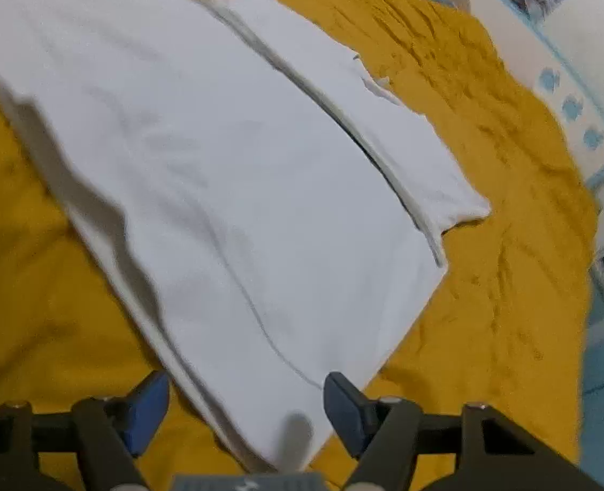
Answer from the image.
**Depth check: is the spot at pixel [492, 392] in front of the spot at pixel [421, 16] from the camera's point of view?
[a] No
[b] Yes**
b

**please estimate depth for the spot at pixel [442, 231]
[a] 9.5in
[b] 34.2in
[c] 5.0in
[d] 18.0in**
d

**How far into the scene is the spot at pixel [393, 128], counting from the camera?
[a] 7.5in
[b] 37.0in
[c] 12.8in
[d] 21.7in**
d

